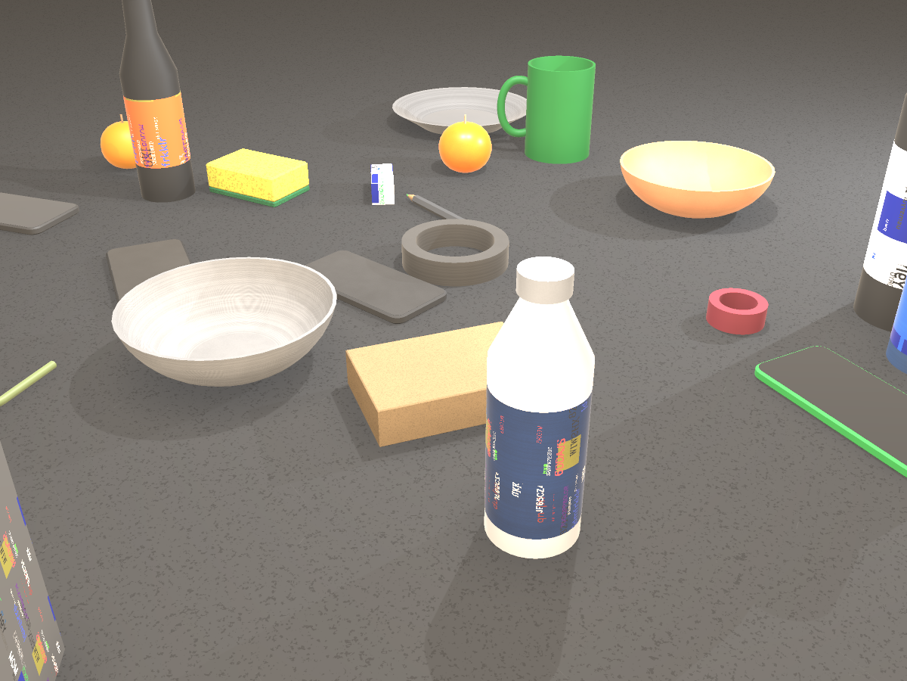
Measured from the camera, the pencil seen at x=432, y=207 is 38.9 in away.
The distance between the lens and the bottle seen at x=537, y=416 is 19.2 in.
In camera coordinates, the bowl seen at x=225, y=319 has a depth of 30.4 in.
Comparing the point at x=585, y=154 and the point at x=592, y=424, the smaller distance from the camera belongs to the point at x=592, y=424.
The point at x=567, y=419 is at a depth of 19.3 in.
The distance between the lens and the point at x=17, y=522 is 16.7 in.
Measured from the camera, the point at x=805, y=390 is 26.7 in away.
